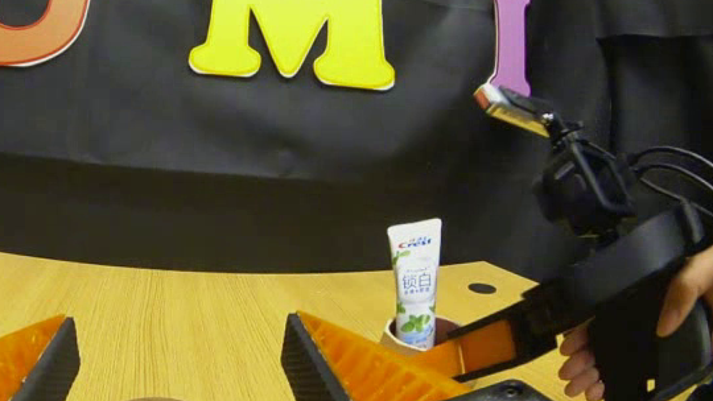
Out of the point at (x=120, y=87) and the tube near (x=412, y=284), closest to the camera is the tube near (x=412, y=284).
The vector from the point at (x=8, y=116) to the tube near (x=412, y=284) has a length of 22.0 in.
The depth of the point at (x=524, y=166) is 33.8 in.
